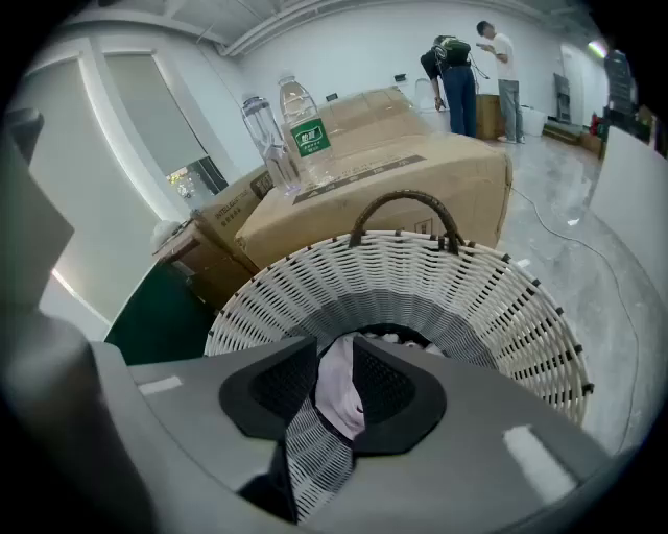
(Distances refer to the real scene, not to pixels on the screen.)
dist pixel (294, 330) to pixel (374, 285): 18.9cm
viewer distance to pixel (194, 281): 57.5cm
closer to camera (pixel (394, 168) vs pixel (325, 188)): pixel (394, 168)
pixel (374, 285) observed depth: 26.9cm
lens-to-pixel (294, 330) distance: 31.0cm
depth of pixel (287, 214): 25.6cm
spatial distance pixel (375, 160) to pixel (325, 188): 13.8cm
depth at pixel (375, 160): 30.5cm
